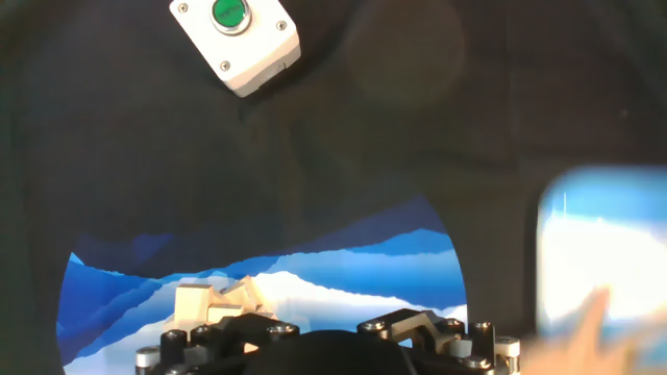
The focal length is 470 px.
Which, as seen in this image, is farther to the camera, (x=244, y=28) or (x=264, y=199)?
(x=264, y=199)

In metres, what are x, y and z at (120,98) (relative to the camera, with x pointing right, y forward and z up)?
(-0.192, 0.419, 0.075)

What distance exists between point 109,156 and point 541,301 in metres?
0.404

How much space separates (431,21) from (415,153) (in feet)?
0.392

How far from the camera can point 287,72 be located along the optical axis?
421 millimetres

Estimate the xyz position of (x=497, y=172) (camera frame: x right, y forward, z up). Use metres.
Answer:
(0.144, 0.421, 0.010)

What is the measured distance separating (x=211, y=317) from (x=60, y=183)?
188 mm

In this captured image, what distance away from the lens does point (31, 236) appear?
41.7 cm

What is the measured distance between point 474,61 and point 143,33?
0.972 feet

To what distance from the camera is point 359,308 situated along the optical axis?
0.419m

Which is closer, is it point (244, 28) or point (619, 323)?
point (244, 28)

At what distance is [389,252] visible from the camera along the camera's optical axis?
42.0 cm

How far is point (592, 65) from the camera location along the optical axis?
1.380ft

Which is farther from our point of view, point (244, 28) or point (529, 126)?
point (529, 126)

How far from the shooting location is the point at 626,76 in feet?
1.381

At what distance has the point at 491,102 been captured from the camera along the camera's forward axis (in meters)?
0.421

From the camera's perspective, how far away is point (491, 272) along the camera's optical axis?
1.381 ft

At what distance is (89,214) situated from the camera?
41.8cm

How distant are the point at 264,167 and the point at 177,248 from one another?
0.105 meters

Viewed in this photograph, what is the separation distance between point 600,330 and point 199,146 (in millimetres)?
394

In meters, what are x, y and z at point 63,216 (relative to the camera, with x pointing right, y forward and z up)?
(-0.242, 0.418, -0.029)
